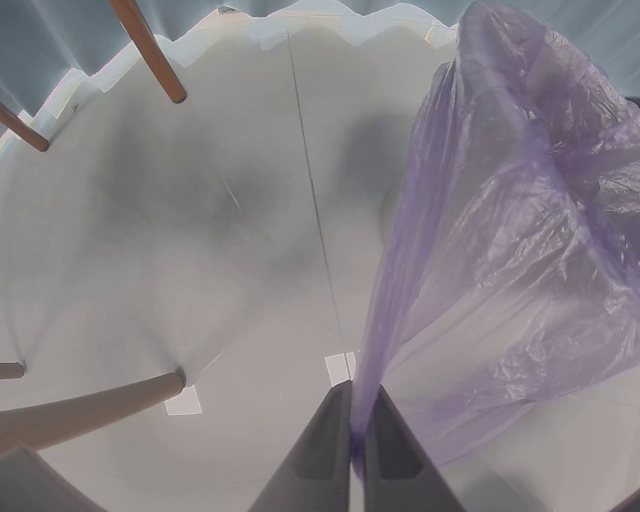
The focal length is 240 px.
Operator: Need depth of pixel <268, 461> from the camera. Measure in mm. Tell me briefly.
Robot: 234mm or so.
Operator: Does pixel <215, 75> appear closer to the camera than pixel <167, 378> in this picture? (yes/no)
Robot: no
Operator: Pixel <307, 385> and pixel <352, 229>: which of them is farther from the lens? Answer in a sentence.
Robot: Pixel <352, 229> is further.
Operator: Estimate how far from the lens pixel <300, 44> is. Measure in mm. Tell me briefly.
Robot: Roughly 358mm.
Operator: camera to pixel <355, 216> distance pls
Measure in mm. Answer in a sentence.
Robot: Pixel <355, 216> sits about 302mm away.
